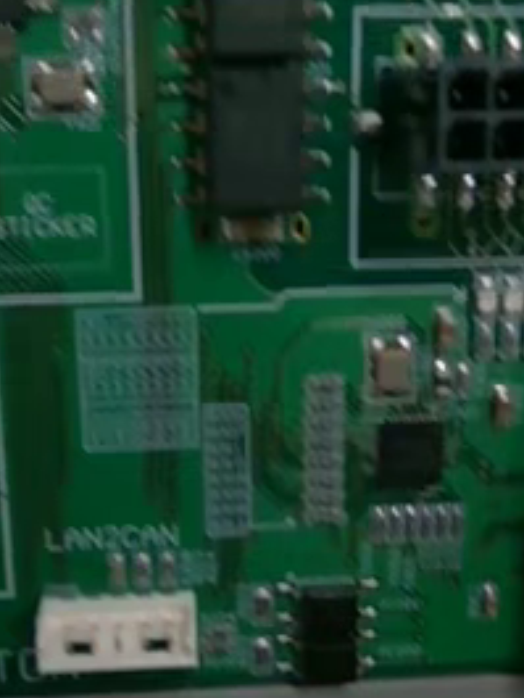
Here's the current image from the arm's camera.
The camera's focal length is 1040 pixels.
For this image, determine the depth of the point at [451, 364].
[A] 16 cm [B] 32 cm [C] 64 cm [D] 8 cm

D

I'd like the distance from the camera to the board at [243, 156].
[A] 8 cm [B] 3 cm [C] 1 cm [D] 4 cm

A

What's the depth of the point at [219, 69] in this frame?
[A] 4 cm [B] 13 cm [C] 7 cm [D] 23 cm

C

